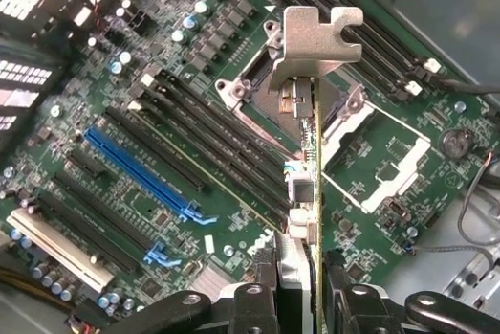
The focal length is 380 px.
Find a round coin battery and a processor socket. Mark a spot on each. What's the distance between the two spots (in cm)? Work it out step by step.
Round coin battery: pixel (453, 142), depth ≈ 27.8 cm
Processor socket: pixel (332, 99), depth ≈ 27.6 cm
Difference across the image ≈ 9.6 cm
Depth difference = 27.8 - 27.6 = 0.2 cm
Straight-line distance = sqrt(difference across the image^2 + depth difference^2) = sqrt(9.6^2 + 0.2^2) = 9.6 cm
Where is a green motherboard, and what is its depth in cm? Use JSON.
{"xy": [163, 105], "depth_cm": 27.4}
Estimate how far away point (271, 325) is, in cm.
8.5
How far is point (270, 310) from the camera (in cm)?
9.5
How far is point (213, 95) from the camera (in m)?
0.277
